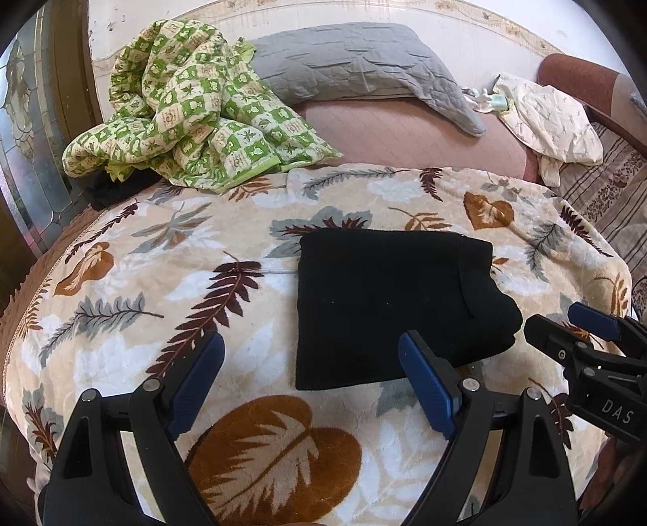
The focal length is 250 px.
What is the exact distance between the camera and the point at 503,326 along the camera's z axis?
16.2cm

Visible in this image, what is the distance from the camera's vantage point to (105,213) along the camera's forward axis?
44.3cm

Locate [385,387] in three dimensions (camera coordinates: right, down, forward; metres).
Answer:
(0.061, 0.101, 0.182)

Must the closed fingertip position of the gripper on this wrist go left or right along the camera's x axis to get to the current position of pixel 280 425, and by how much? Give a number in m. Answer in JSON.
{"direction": "left", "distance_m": 0.023}

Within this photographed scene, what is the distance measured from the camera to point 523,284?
24.7cm

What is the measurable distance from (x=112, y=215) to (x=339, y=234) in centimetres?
53.0

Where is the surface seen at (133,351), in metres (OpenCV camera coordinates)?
(-0.184, 0.090, 0.199)

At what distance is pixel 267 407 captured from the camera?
0.172m

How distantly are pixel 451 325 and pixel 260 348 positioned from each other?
16.7 centimetres

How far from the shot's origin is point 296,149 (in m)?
0.463

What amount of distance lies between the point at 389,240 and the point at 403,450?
18.6cm

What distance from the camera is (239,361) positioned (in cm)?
20.4

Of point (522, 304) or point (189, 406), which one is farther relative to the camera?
point (522, 304)

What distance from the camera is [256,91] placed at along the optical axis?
45.3 centimetres

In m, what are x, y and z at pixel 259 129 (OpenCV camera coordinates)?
(-0.102, -0.269, 0.439)

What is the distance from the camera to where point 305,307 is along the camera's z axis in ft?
0.622

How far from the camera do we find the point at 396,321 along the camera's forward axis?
185 millimetres

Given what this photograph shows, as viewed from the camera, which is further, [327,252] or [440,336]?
[327,252]

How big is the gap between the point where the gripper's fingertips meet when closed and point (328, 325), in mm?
52

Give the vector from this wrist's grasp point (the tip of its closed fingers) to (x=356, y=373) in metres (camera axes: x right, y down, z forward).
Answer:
(0.032, 0.041, 0.031)

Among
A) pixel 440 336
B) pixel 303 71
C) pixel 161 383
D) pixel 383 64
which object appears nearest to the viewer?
pixel 161 383

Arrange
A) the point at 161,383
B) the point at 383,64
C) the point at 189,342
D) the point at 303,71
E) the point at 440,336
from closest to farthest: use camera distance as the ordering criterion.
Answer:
the point at 161,383 → the point at 440,336 → the point at 189,342 → the point at 383,64 → the point at 303,71

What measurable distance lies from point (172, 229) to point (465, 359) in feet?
1.403

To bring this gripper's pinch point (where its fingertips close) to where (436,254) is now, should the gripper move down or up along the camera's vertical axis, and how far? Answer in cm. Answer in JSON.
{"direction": "up", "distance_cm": 4.5}

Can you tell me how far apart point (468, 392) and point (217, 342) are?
10.4 cm

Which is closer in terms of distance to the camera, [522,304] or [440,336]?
[440,336]

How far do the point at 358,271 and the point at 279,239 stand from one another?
15.2 cm
